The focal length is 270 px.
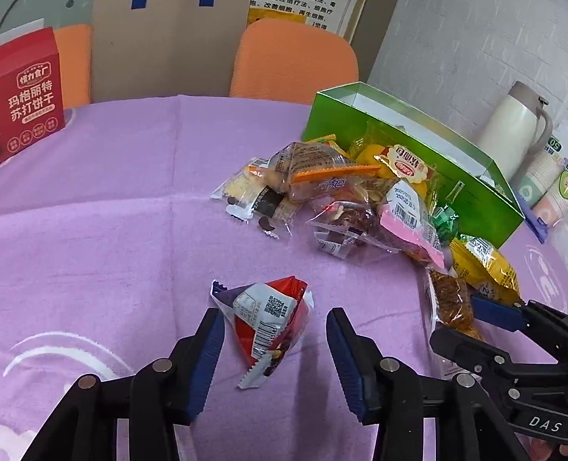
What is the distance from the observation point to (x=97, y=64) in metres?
0.467

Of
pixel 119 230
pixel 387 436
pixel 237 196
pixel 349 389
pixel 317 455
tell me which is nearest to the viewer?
pixel 387 436

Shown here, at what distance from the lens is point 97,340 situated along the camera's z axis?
10.9 cm

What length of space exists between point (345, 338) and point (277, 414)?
6.1 centimetres

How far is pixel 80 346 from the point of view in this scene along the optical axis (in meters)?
0.102

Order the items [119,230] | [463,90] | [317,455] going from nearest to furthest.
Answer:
[317,455] → [119,230] → [463,90]

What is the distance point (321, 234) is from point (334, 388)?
0.098 m

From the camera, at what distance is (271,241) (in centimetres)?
18.9

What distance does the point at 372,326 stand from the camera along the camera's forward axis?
159 mm

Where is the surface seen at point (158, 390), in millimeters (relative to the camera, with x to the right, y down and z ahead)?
(-35, 45, 59)

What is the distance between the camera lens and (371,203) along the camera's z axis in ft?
0.570

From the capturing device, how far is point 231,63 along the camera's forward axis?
0.628m

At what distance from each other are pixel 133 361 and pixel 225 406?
0.053 meters

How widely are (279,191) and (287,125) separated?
0.605 ft

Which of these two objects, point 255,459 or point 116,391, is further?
point 255,459

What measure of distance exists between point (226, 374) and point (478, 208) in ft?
0.950

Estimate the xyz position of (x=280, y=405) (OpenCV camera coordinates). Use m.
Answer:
(-0.001, 0.088, 0.113)

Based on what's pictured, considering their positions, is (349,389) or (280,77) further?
(280,77)

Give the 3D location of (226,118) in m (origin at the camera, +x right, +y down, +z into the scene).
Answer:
(-0.072, -0.145, 0.317)

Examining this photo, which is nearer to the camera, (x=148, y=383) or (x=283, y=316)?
(x=148, y=383)

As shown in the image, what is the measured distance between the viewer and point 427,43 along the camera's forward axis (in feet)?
2.159

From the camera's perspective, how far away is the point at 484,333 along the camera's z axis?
0.171 m

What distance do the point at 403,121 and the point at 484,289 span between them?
331 millimetres
